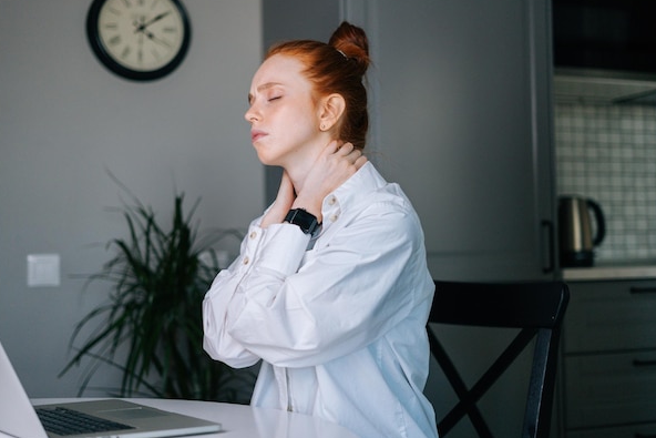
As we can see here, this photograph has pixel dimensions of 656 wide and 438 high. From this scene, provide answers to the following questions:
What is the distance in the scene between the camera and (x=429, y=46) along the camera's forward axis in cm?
309

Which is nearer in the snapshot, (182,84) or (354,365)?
(354,365)

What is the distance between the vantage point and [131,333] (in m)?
2.97

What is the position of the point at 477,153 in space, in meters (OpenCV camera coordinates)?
(0.52, -0.23, 3.16)

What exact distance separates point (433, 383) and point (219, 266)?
870 millimetres

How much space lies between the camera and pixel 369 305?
149 cm

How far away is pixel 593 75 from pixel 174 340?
2.01 metres

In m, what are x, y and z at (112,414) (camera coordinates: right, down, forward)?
(-0.32, 0.29, 1.35)

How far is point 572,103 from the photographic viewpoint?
13.2ft

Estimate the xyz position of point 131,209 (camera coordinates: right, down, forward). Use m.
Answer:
(-0.70, -0.04, 3.23)

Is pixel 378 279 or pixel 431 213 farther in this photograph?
pixel 431 213

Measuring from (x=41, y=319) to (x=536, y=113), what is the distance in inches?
74.4

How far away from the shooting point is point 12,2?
310 cm

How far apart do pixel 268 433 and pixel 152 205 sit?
2114 millimetres

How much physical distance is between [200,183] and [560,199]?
4.79 ft

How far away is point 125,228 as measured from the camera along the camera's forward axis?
3.22m

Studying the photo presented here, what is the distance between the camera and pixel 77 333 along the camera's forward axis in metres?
3.14

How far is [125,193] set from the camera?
323 centimetres

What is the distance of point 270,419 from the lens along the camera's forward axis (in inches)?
53.7

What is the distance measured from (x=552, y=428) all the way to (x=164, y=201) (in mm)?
1604

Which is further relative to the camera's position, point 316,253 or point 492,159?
point 492,159
